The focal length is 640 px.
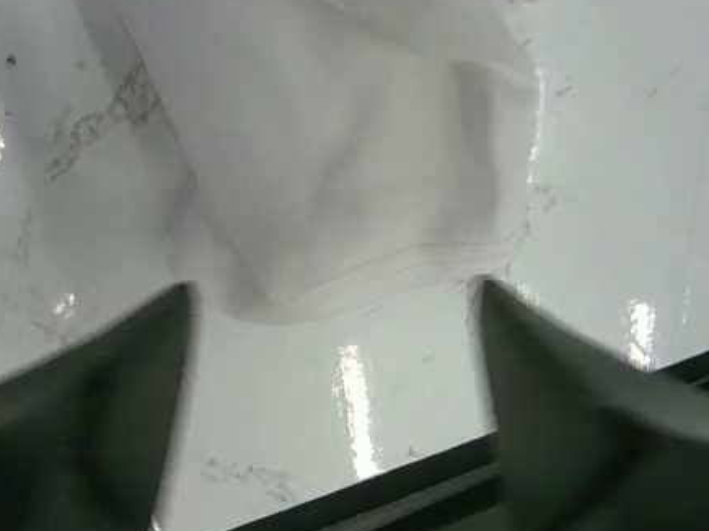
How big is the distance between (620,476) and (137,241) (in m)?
0.135

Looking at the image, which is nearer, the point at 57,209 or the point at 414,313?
the point at 57,209

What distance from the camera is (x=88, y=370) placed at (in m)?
0.093

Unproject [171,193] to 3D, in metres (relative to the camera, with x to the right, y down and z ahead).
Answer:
(-0.049, -0.020, 0.170)

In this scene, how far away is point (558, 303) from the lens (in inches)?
9.54

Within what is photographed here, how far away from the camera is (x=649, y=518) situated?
0.069 meters

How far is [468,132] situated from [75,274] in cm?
12.0

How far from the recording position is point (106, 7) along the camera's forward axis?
14.4cm

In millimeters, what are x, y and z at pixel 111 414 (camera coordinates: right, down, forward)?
(-37, 23, 98)

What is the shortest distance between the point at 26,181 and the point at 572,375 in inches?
5.23

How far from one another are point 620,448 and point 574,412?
15mm

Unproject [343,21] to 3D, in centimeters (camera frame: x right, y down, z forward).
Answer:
(-0.3, -6.5, 16.6)

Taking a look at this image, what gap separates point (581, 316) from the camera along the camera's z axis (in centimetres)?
25.0

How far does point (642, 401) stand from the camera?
8.6 centimetres

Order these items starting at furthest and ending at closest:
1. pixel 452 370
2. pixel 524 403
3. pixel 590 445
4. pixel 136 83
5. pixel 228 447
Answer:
1. pixel 452 370
2. pixel 228 447
3. pixel 136 83
4. pixel 524 403
5. pixel 590 445

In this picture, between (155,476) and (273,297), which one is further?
(273,297)

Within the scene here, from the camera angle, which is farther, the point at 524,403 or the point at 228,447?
the point at 228,447

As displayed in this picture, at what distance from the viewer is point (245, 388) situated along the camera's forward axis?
0.206 meters

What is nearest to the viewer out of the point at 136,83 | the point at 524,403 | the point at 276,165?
the point at 524,403

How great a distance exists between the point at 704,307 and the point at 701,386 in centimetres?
4.6

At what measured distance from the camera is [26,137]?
0.150 m

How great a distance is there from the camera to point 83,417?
8.7 centimetres

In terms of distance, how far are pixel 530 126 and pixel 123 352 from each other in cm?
13.3
